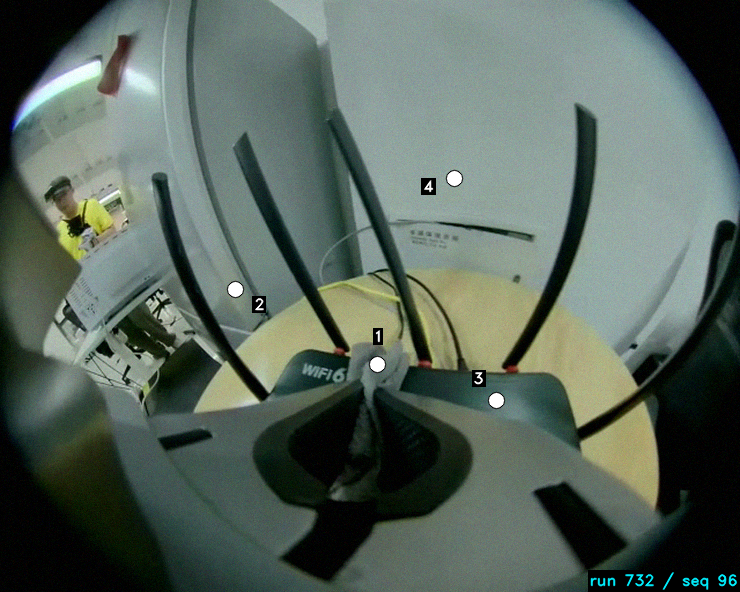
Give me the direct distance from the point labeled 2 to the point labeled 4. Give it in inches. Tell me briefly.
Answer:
That's roughly 17.6 in.
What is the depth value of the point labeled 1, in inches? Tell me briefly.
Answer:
Around 4.5 in.
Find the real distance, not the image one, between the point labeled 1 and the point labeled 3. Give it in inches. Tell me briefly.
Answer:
Approximately 3.8 in.
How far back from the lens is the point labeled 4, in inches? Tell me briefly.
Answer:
11.0 in or so.
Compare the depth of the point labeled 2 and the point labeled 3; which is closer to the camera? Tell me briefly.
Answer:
The point labeled 3, I think.
